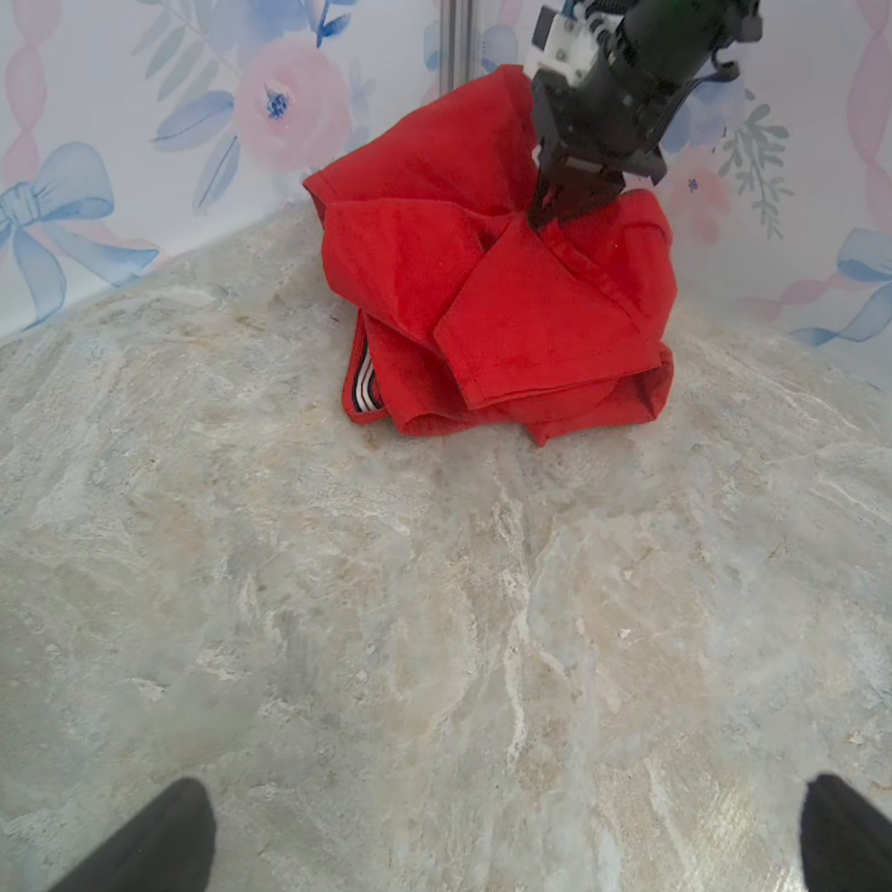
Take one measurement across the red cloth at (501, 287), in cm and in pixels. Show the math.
Physical span ~ 28.9 cm
Edge pixels: (466, 85), (525, 424)
Span in the image = sqrt((525 - 466)**2 + (424 - 85)**2) = 344 px
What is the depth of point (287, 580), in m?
0.404
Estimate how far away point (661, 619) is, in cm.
41.6
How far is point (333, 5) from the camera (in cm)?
61.9
